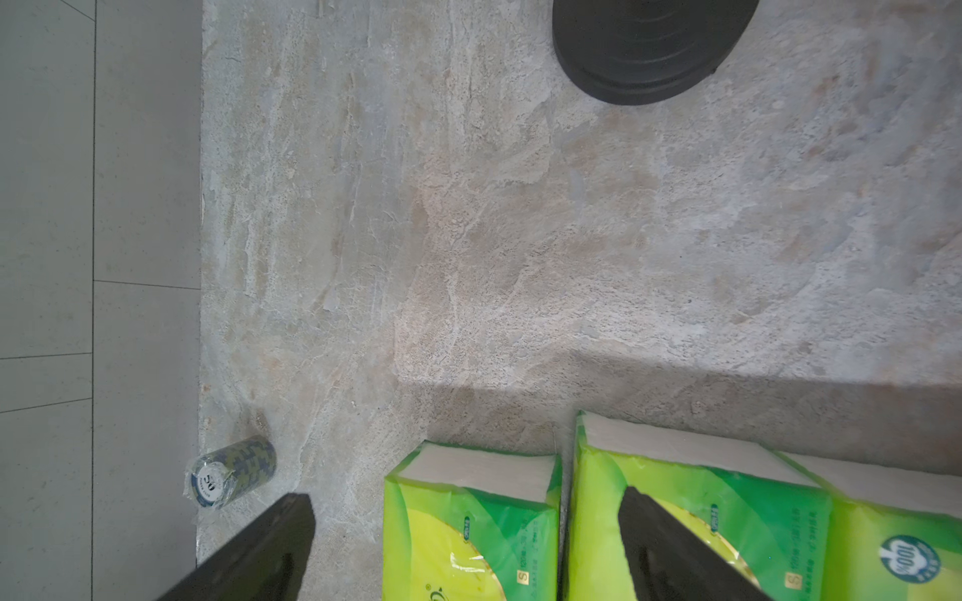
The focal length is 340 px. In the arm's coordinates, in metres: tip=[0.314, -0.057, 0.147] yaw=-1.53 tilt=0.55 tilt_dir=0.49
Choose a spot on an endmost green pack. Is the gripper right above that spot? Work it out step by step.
Endmost green pack: pixel (472, 504)
Going straight down, the gripper lands at: (520, 400)
Offset right in the picture ≈ -0.017 m
Offset up in the picture ≈ -0.036 m
Picture right, in the arm's axes = (cos(yaw), sin(yaw)) = (cos(-1.53), sin(-1.53)) = (0.041, -0.999)
Picture up, in the arm's axes = (-sin(yaw), cos(yaw)) = (0.999, 0.041)
Move = offset right × picture right + offset up × picture up = -0.017 × (0.041, -0.999) + (-0.036) × (0.999, 0.041) = (-0.037, 0.016) m
Goal = tip + move = (0.314, -0.057) + (-0.037, 0.016) = (0.277, -0.041) m
Distance to move = √((-0.037)² + 0.016²) = 0.040 m
Lined up (within 0.02 m)? 0.040 ≥ 0.02, so no
